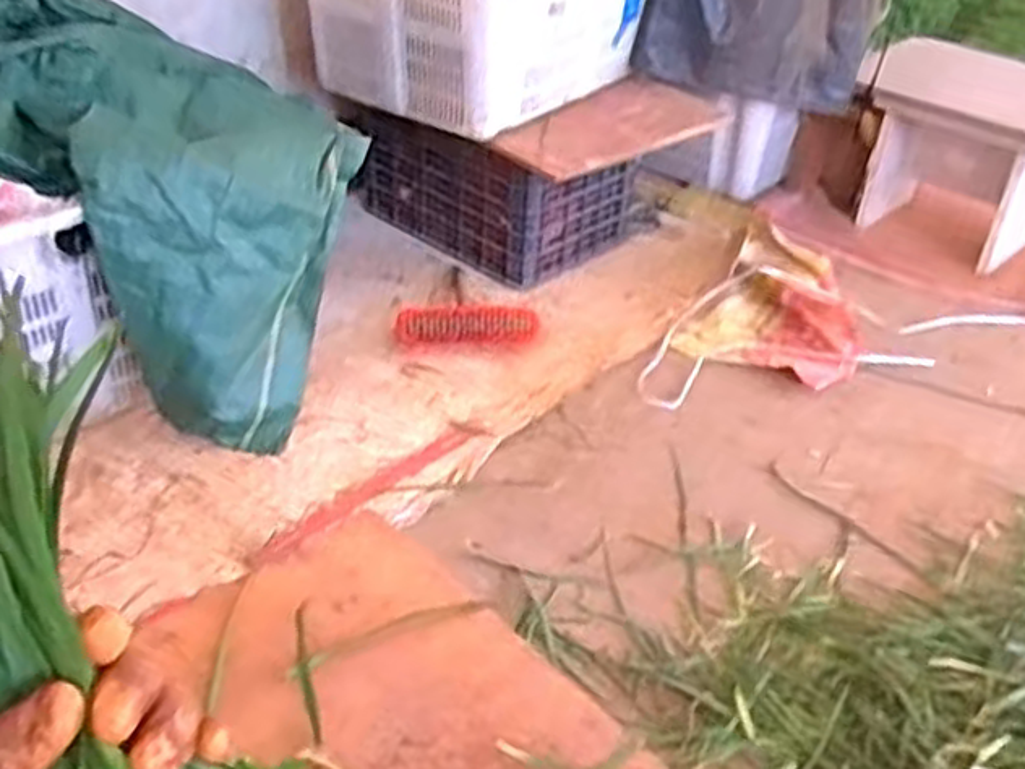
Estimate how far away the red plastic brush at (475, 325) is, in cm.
163.7
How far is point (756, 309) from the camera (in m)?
1.718
